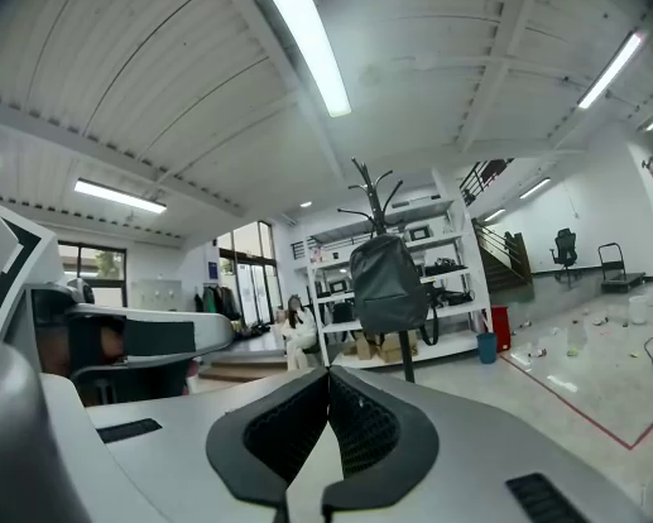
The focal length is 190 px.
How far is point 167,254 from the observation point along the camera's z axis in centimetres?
343.9

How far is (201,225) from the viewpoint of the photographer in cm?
348.2

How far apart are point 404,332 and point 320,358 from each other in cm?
165.0

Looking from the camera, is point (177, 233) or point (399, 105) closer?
point (399, 105)

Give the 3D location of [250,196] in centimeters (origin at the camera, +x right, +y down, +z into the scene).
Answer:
(-125.1, -109.2, 298.9)

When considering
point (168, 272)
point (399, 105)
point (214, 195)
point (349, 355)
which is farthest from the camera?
point (168, 272)

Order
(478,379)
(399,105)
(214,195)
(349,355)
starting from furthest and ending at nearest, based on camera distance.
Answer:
(214,195) > (349,355) > (399,105) > (478,379)

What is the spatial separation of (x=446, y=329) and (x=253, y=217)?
355.9 cm

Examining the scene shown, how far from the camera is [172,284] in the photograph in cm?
305.1

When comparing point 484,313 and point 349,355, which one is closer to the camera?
point 484,313

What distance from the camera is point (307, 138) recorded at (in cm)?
206.3

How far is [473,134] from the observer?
6.276 feet

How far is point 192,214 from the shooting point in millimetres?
3016

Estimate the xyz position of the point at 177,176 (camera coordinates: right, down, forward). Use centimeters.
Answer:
(-193.9, -114.9, 203.8)

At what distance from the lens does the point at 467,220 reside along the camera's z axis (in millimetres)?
1831

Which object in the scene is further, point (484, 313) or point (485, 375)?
point (484, 313)

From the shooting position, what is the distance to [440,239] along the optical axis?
1946 mm

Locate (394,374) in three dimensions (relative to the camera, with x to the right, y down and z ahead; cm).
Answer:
(73.5, 120.2, 177.5)

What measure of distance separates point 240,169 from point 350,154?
1513 millimetres

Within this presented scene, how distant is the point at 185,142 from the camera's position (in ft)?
5.310

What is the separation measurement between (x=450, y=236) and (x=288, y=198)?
243.8 centimetres

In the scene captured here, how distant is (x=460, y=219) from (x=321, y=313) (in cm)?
214.7

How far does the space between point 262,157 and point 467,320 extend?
344.5 cm
